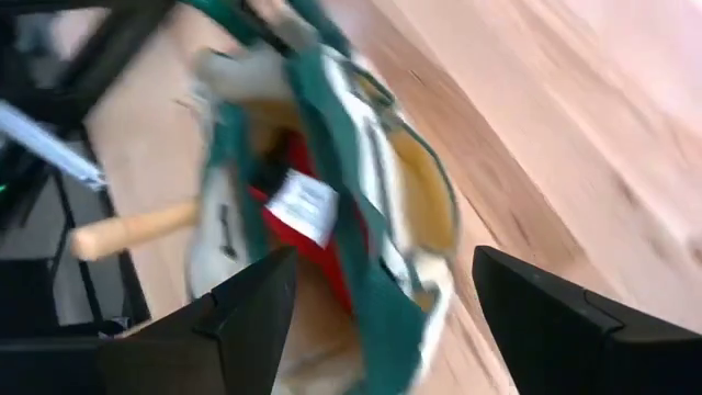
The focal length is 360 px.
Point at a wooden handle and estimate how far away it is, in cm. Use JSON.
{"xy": [103, 237], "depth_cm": 16.8}
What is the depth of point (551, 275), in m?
0.083
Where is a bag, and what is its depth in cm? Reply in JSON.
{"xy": [325, 181], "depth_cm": 15.8}
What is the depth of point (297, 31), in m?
0.163
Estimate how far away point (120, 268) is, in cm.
43.0
